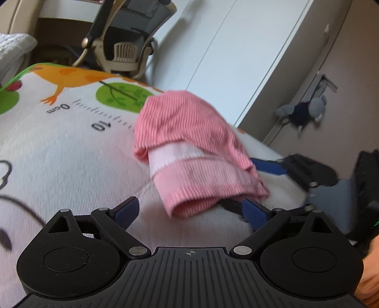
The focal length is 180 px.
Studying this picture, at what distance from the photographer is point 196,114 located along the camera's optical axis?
23.2cm

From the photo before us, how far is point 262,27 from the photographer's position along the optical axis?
615 mm

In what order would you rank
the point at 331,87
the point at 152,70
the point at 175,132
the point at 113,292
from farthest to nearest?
1. the point at 152,70
2. the point at 331,87
3. the point at 175,132
4. the point at 113,292

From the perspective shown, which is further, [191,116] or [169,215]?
[191,116]

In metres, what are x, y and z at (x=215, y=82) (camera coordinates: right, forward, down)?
(0.125, 0.845, -0.383)

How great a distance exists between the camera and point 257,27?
2.063 ft

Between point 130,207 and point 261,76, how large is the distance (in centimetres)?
77.6

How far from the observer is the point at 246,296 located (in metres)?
0.04

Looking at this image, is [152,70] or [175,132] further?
[152,70]

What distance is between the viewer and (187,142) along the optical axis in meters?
0.19

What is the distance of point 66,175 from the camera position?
5.57 inches

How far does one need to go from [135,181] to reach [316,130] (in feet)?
3.85

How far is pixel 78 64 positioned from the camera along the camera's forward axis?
0.69m

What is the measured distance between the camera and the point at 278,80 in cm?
74.3

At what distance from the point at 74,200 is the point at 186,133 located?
0.446 ft

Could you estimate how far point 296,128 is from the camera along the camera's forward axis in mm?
1028

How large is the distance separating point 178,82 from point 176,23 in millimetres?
458

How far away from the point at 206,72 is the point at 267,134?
2.131ft

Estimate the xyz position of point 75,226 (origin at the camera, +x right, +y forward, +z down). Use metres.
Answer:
(-0.057, 0.069, 0.034)

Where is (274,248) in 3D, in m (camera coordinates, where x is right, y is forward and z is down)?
(0.034, 0.061, 0.037)

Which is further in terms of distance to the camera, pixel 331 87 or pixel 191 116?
pixel 331 87

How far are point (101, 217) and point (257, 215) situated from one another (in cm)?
9.7

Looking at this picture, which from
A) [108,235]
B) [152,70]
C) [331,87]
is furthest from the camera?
[152,70]
